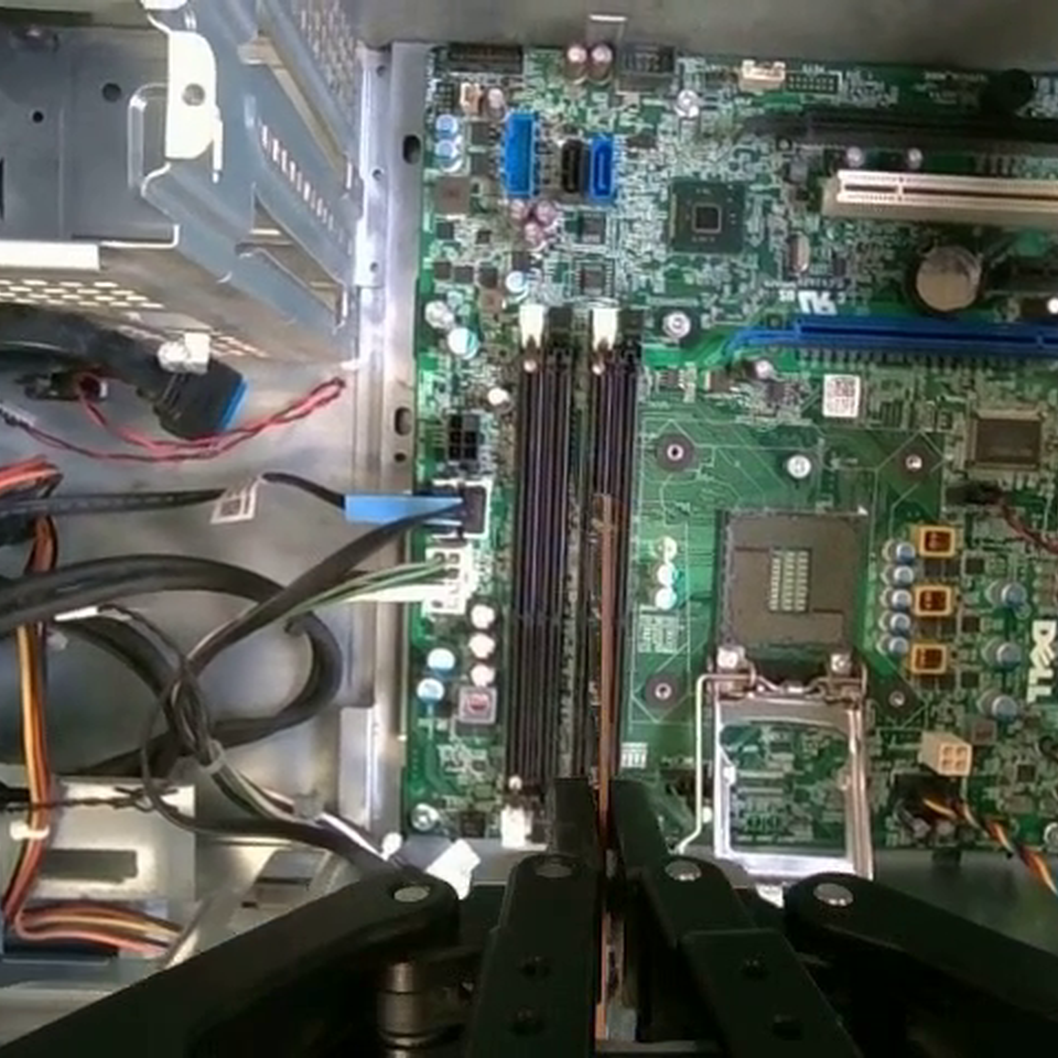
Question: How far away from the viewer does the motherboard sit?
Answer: Around 273 mm.

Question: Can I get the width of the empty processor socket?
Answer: Around 43 mm.

